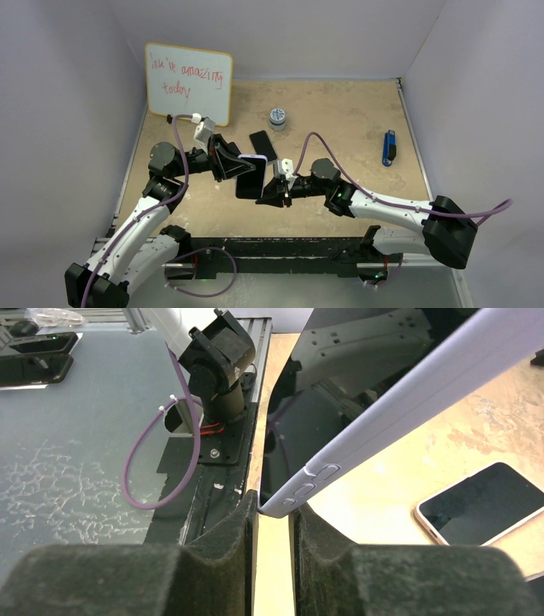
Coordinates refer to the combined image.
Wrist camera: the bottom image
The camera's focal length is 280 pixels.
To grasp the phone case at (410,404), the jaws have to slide right.
